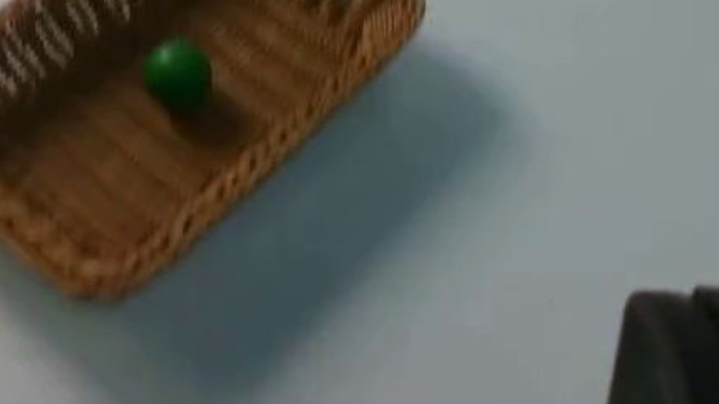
Prompt: If a lidar swept both from the same distance, which of the woven brown basket seen at <29, 116> or the green ball seen at <178, 72> would it hit with more beams?
Response: The woven brown basket.

Prompt: Is it false that the woven brown basket seen at <29, 116> is smaller than the green ball seen at <178, 72> in real life?
Response: Yes.

Prompt: To set a sponge in the opposite half of the image from the part of the woven brown basket seen at <29, 116>, should the robot put it in the left or right half?
Response: Right.

Prompt: If this photo were printed as a transparency, would the green ball seen at <178, 72> appear on the left or right when viewed face-down?
Response: Right.

Prompt: With the camera held level facing north, which way from centre lies the green ball seen at <178, 72>, west or east?
Response: West.

Prompt: If a grasp were aimed at the exact centre of this view, on which side of the gripper would the woven brown basket seen at <29, 116> be, right or left?
Response: Left.

